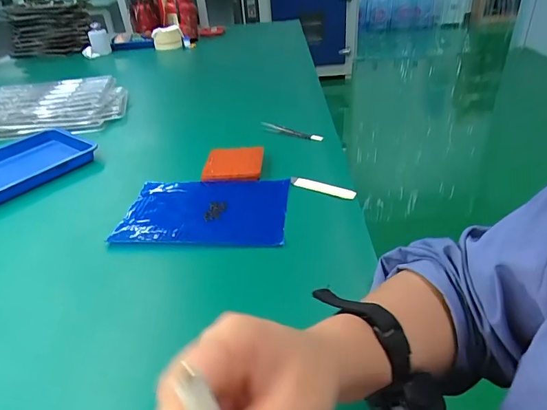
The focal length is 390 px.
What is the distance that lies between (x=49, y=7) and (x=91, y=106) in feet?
2.578

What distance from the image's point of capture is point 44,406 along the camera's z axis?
0.313 meters

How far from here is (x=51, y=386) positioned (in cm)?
32.9

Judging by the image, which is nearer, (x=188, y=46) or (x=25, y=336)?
(x=25, y=336)

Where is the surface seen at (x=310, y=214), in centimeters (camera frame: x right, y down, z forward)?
(4.8, 1.3, 50.5)

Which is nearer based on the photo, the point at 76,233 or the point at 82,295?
the point at 82,295

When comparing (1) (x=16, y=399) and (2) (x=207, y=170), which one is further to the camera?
(2) (x=207, y=170)

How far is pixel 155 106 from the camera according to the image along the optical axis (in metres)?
1.336

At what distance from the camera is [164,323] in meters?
0.384

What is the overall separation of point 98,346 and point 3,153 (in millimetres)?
512

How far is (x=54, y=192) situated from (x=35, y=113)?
0.922 feet

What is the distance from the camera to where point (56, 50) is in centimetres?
135.9

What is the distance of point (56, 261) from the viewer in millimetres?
474

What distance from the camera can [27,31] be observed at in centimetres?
134.0

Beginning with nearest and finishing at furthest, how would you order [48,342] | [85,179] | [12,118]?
1. [48,342]
2. [85,179]
3. [12,118]

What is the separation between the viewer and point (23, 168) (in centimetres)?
65.0

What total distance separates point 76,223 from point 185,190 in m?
0.153

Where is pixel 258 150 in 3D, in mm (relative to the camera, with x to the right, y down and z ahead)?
(-24, -87, 619)

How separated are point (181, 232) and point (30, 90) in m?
0.638

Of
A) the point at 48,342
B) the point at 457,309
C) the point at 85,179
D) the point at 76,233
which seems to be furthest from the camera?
the point at 85,179

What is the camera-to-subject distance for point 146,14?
1.437 metres

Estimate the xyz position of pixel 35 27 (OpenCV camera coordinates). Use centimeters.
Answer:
(-81.8, -61.1, 133.5)

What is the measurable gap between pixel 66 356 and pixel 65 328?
1.40 inches
